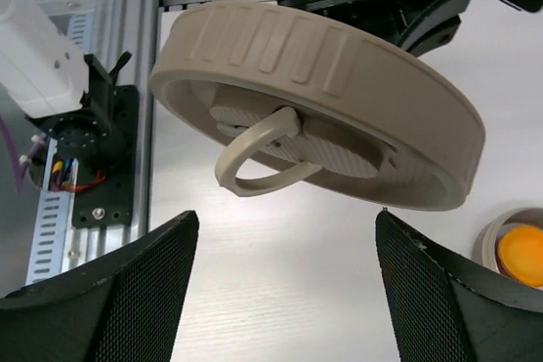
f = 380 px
Euclidean distance to the thin white loop handle from fingertips ... 0.048 metres
range to the round beige plastic lid from gripper tips ... 0.071 metres
